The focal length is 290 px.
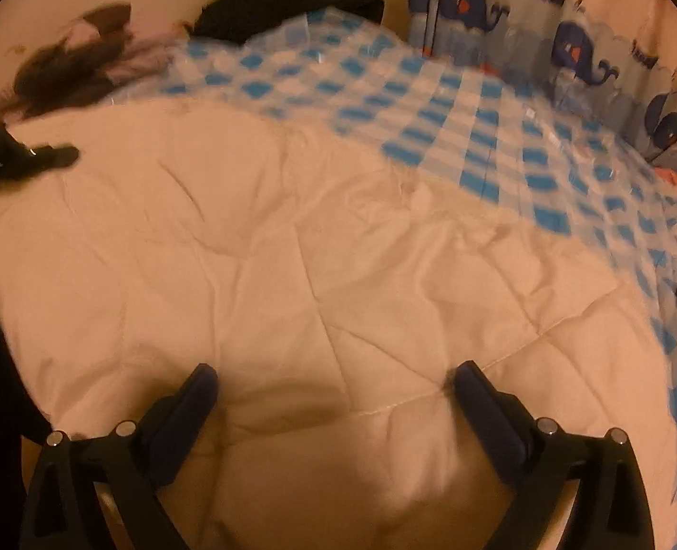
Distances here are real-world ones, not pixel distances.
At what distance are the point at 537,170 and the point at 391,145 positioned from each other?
10.78 inches

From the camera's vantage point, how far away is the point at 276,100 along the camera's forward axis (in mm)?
474

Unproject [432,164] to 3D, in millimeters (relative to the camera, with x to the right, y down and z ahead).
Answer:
(126, -150, 368)

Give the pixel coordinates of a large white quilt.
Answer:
(286, 213)

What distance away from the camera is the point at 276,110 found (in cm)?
43.6

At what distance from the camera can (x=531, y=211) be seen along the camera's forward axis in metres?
0.323

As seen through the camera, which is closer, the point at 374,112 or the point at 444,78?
the point at 374,112

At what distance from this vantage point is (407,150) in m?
0.389

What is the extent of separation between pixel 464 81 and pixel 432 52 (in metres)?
0.318

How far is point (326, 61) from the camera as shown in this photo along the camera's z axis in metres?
0.555

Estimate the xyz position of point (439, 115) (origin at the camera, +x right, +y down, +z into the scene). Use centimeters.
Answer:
(20.0, -32.0, 50.8)

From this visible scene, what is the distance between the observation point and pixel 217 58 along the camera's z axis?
48.8cm

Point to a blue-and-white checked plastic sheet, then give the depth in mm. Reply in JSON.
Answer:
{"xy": [477, 122], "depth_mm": 507}

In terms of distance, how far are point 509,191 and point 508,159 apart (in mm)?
136

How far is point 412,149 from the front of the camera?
39.4cm

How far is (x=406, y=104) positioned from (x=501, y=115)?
8.57 inches

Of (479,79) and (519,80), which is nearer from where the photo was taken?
(479,79)

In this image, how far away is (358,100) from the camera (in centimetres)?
51.4

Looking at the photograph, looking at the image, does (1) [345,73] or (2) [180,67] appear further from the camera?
(1) [345,73]
